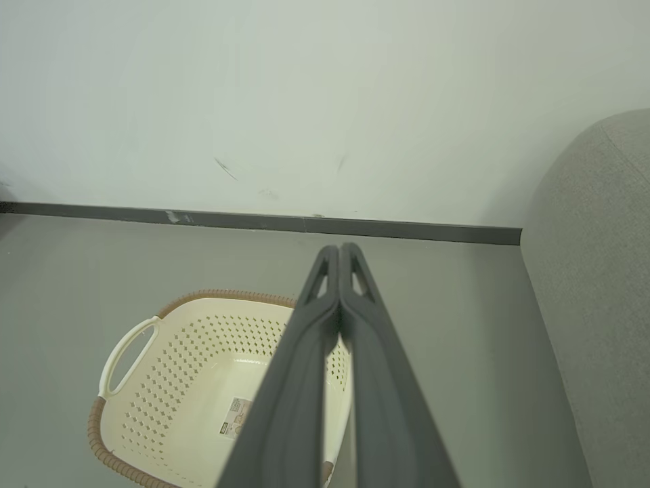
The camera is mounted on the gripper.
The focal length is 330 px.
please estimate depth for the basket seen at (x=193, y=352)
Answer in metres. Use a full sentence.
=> The range from the camera to the basket seen at (x=193, y=352) is 0.503 metres.
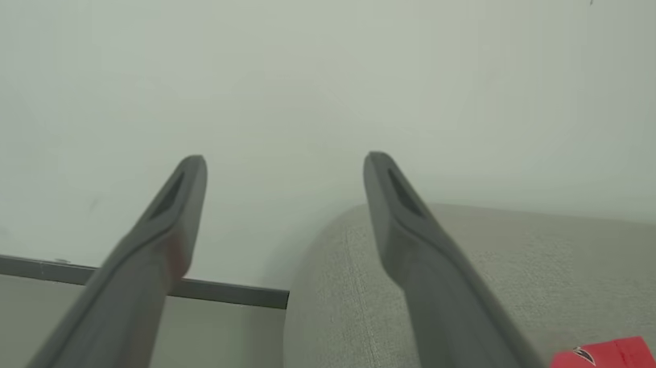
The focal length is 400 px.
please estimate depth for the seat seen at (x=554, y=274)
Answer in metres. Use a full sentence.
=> The range from the camera to the seat seen at (x=554, y=274) is 0.396 metres.
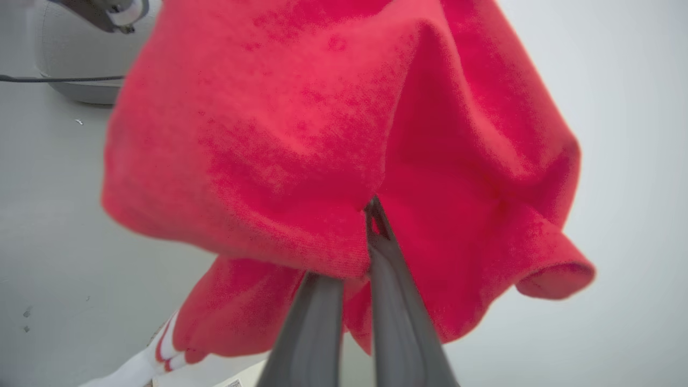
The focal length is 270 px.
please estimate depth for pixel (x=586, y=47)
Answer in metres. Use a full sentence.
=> The range from the camera to pixel (x=586, y=47) is 0.384 metres.
